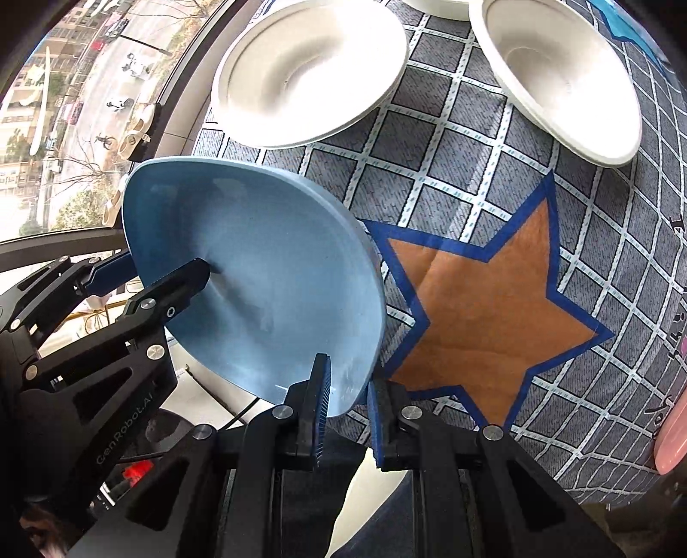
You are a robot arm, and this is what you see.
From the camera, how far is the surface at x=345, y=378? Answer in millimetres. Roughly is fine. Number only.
127
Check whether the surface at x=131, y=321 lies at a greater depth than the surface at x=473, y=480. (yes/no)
Yes
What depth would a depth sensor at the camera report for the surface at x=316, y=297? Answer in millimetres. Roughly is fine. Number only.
132
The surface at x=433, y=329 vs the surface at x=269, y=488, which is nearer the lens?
surface at x=269, y=488
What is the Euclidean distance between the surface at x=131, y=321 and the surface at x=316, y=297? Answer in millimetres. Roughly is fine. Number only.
91
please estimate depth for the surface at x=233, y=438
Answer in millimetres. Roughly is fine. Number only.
62
